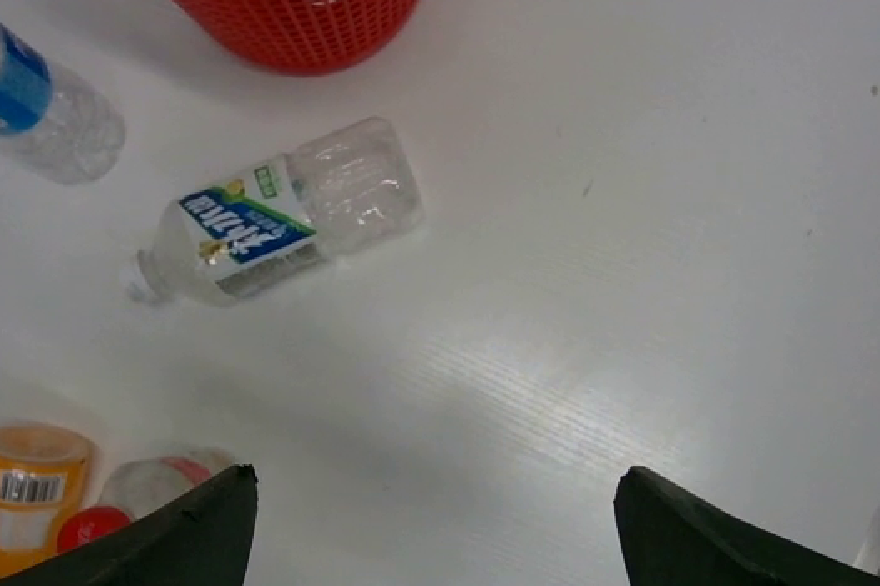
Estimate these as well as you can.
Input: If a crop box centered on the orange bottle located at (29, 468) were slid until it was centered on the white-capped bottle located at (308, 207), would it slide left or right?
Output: Right
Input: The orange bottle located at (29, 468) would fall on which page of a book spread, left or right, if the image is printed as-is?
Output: Left
